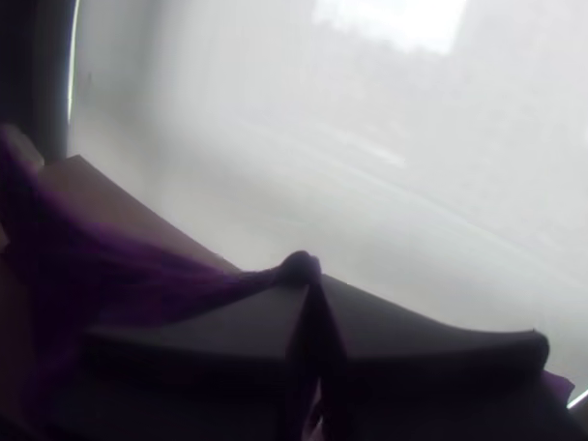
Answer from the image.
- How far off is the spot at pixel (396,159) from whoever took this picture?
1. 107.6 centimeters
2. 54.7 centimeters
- 2.
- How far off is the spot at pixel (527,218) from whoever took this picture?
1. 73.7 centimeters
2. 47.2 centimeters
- 2.
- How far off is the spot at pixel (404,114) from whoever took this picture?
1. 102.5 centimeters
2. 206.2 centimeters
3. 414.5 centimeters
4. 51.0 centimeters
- 4.
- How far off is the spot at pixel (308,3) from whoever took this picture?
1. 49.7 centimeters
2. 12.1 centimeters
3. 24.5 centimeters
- 1.
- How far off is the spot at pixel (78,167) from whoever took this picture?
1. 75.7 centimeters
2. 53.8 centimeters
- 1.
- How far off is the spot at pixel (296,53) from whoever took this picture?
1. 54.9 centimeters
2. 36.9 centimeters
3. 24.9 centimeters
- 1.
